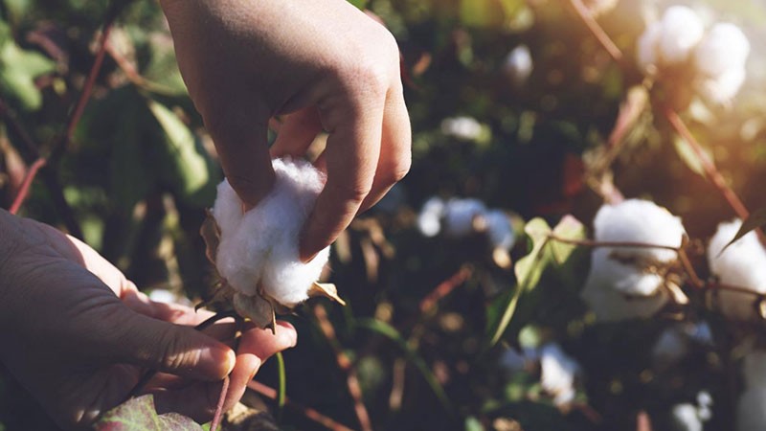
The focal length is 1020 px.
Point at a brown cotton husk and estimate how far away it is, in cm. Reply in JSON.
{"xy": [260, 299], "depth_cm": 40.5}
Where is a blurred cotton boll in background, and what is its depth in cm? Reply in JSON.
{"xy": [631, 265], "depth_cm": 53.1}
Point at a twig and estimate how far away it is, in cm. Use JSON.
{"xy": [707, 164], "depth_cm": 60.7}
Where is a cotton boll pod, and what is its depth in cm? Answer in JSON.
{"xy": [267, 245], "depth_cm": 39.3}
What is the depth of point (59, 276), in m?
0.405
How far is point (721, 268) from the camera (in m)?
0.529
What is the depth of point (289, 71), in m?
0.367
